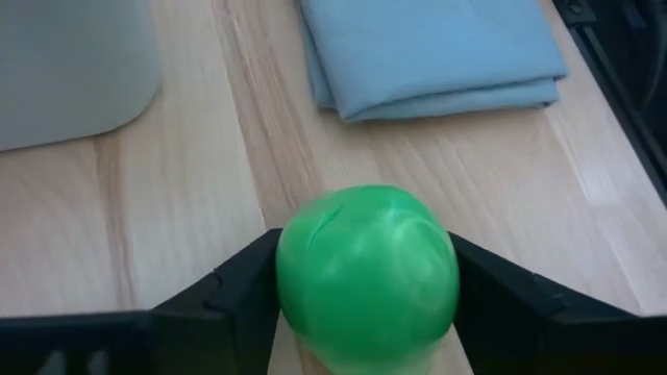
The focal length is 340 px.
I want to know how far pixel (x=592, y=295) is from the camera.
Roughly 5.3 inches.
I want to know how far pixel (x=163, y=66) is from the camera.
Roughly 4.8 inches.
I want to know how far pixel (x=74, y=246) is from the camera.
Roughly 3.9 inches.
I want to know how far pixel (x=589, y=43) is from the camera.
Roughly 7.1 inches.
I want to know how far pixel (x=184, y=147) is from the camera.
Roughly 4.6 inches.
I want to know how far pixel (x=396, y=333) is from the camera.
Roughly 2.9 inches.
